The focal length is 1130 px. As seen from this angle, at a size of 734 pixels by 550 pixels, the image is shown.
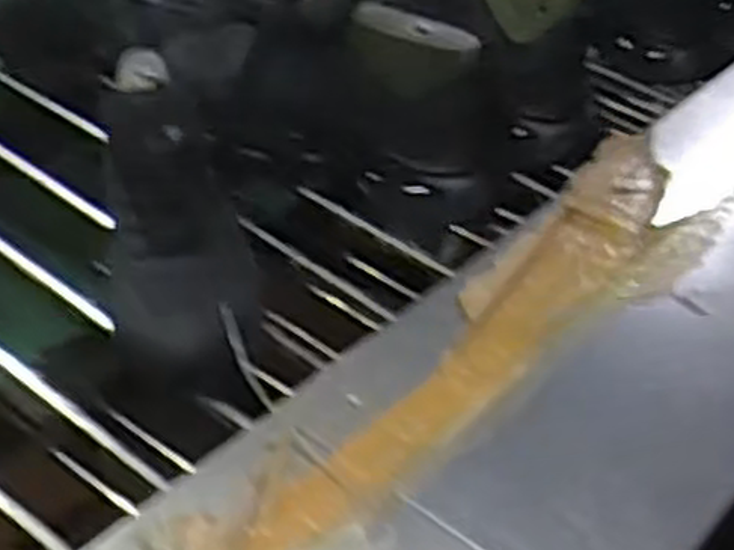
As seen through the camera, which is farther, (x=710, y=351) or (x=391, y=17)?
(x=391, y=17)

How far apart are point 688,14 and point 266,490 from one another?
0.650 meters

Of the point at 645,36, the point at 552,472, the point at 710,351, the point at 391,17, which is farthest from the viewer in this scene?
the point at 645,36

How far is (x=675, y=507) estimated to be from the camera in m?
0.604

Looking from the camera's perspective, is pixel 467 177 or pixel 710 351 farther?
pixel 467 177

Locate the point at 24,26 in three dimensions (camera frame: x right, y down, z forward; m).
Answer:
(-0.290, -0.210, 0.972)

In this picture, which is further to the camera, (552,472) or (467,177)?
(467,177)

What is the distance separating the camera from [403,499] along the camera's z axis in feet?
1.999

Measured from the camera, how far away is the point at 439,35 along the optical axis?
80.4 cm

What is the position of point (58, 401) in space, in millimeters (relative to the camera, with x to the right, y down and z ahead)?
(-190, 78, 693)

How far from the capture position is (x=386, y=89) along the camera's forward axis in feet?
2.717

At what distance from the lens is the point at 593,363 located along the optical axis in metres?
0.698

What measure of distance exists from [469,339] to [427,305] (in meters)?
0.039

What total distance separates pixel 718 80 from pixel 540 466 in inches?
19.58

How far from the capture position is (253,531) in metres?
0.583

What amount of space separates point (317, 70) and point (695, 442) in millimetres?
385

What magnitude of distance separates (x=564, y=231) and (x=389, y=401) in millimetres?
204

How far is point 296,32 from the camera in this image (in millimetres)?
837

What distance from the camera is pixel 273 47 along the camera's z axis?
85.3cm

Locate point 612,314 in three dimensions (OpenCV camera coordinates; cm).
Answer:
(16.0, 2.6, 73.1)

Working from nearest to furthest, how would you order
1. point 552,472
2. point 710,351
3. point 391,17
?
point 552,472, point 710,351, point 391,17

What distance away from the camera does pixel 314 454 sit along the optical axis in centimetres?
62.7

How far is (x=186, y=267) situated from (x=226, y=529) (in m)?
0.183
